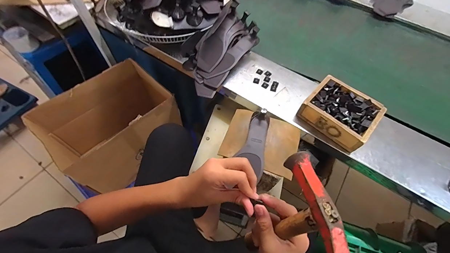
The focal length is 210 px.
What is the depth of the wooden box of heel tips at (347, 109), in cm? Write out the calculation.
Edge pixels: (311, 92), (372, 133)
True span ≈ 20.7 cm
Apparent span = √((372 − 311)² + (133 − 92)²) = 73 px
Distance from the camera = focal length × true span ÷ apparent span = 210 × 20.7 ÷ 73 = 59.5 cm
